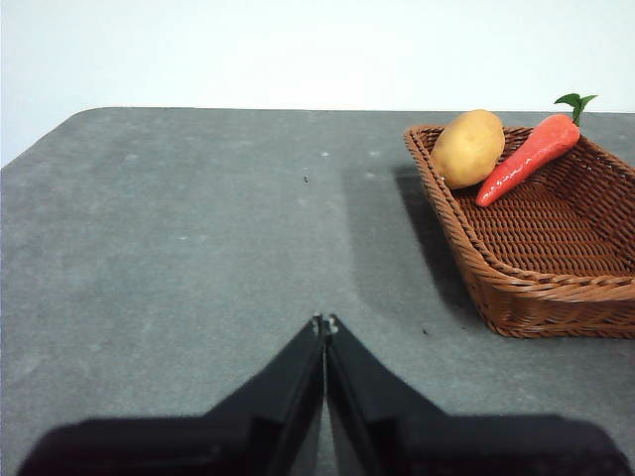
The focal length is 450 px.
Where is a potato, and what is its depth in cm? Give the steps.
Pixel: (468, 148)
Opposite edges: (450, 124), (490, 173)
Apparent size = sqrt((490 - 450)^2 + (173 - 124)^2) = 63 px
True size ≈ 6.2 cm
Depth = focal length * true size / apparent size = 450 * 6.2 / 63 = 44.3 cm
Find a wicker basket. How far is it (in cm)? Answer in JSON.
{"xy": [546, 257], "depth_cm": 37.8}
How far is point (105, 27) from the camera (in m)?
0.662
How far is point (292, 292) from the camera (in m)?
0.342
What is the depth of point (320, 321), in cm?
12.4
